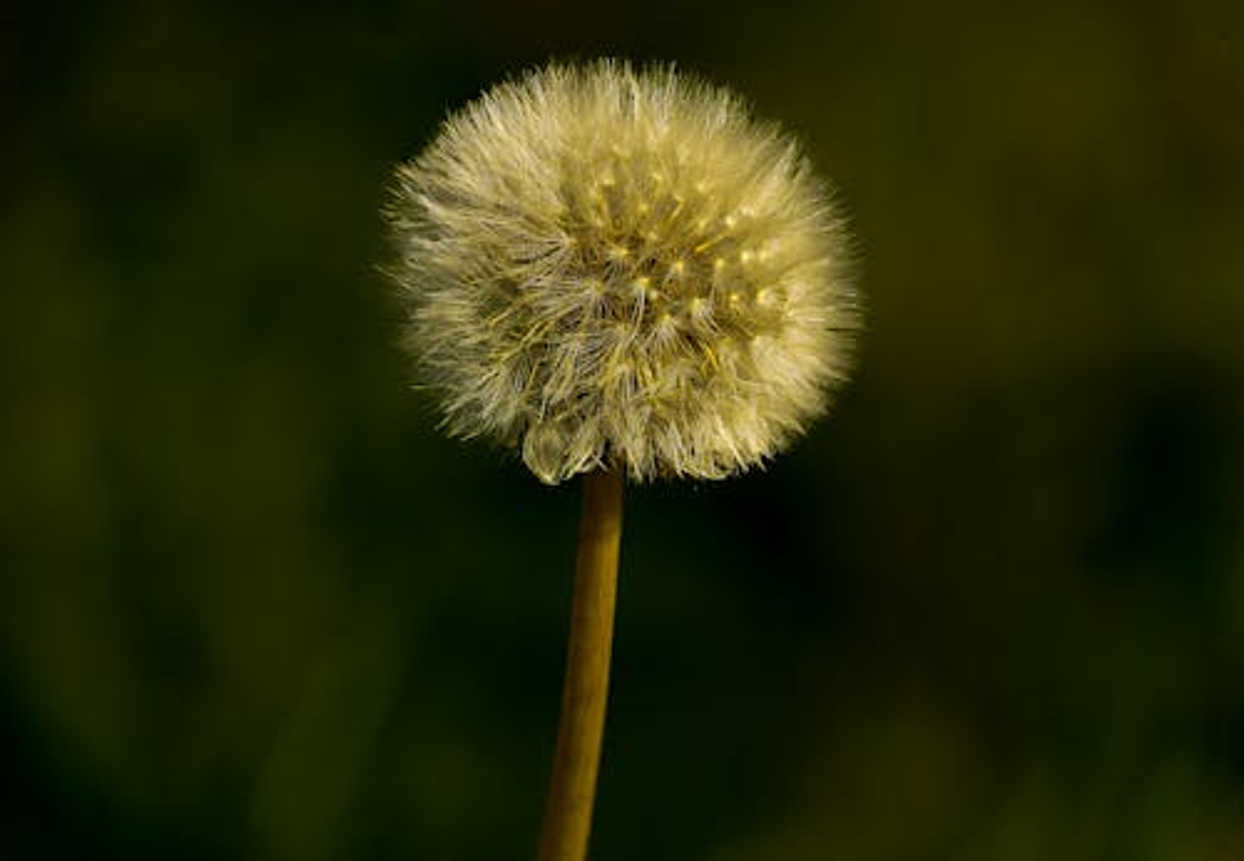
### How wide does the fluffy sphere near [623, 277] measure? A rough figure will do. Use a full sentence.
From the image, the width of the fluffy sphere near [623, 277] is estimated at 45 mm.

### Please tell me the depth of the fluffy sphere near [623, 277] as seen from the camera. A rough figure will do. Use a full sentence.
From the lens, the fluffy sphere near [623, 277] is about 220 mm away.

